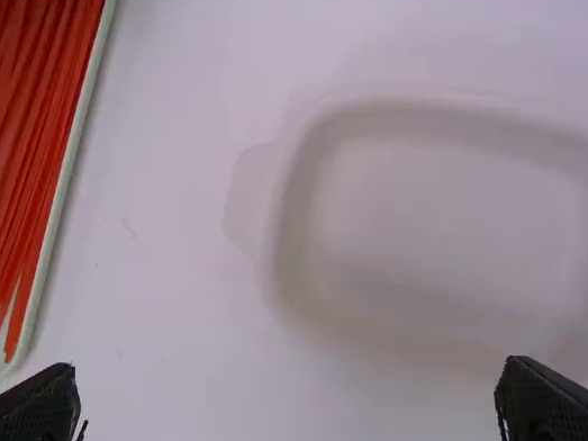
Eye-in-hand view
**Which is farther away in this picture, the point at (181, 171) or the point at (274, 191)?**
point at (181, 171)

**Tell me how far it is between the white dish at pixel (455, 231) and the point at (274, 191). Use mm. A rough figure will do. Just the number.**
109

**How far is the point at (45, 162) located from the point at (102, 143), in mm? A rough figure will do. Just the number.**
41

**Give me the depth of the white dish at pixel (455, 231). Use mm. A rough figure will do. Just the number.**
258

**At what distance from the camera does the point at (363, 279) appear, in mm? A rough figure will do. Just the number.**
265

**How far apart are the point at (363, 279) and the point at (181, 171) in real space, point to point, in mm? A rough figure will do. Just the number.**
137

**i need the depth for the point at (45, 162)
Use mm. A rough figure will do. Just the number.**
299

